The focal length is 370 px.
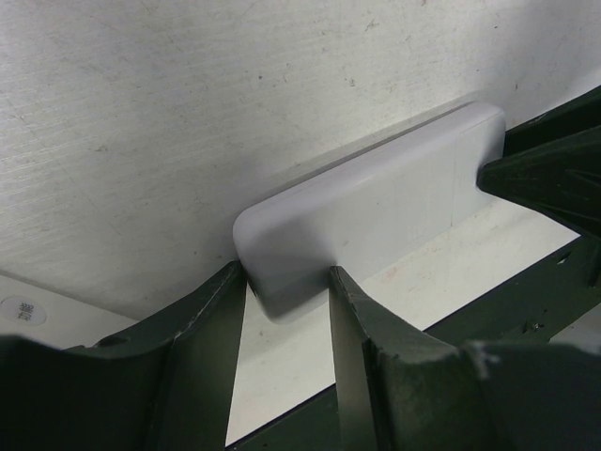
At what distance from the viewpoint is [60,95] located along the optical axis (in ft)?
0.317

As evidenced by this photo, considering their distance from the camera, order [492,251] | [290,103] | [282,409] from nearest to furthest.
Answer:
1. [290,103]
2. [282,409]
3. [492,251]

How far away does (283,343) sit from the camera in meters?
0.186

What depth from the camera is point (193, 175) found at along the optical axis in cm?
12.4

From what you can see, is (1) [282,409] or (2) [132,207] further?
(1) [282,409]

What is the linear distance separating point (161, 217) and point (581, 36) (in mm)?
220

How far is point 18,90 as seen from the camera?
9.2 cm

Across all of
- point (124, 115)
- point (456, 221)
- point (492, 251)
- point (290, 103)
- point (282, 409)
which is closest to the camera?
point (124, 115)

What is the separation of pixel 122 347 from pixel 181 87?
77mm

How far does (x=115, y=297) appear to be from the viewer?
13.0 centimetres

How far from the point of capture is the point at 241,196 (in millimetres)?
136

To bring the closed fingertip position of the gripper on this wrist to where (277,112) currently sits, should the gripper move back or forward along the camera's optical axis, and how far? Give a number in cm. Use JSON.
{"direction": "back", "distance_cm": 2.2}

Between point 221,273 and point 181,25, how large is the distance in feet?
0.253

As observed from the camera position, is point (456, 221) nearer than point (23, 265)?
No

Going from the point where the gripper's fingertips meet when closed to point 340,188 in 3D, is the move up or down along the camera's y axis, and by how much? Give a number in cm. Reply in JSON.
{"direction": "up", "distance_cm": 3.2}

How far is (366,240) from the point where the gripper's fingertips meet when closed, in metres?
0.036

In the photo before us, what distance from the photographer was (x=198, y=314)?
92mm

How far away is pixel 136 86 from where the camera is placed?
0.341 feet

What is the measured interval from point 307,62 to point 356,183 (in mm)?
45

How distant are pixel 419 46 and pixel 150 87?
102mm

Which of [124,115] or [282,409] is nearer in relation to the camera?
[124,115]

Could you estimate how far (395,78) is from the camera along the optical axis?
144 mm

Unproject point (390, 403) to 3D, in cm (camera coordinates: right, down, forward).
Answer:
(1.3, 2.5, 5.4)

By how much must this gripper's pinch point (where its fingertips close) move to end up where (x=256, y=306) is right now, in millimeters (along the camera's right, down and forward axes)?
(-14, 17, 16)

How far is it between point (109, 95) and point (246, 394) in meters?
0.154

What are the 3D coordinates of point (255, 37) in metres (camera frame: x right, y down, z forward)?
(-0.013, -0.059, 0.113)

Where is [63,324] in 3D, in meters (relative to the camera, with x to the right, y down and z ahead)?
(-0.081, 0.033, 0.126)
